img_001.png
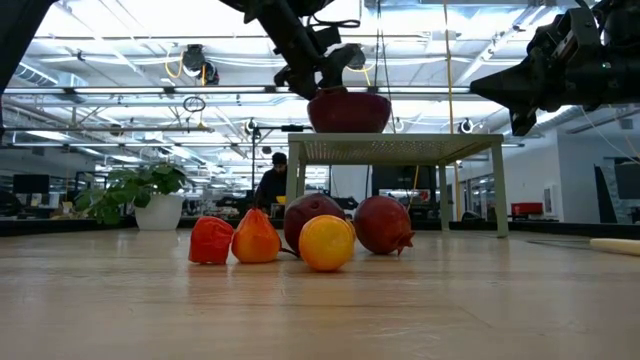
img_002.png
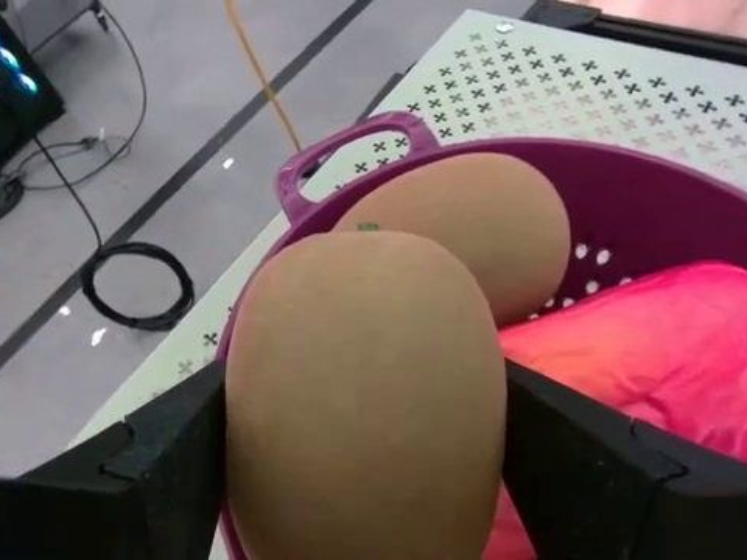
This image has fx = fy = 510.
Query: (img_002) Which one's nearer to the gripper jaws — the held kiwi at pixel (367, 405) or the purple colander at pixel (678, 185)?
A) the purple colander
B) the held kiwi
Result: B
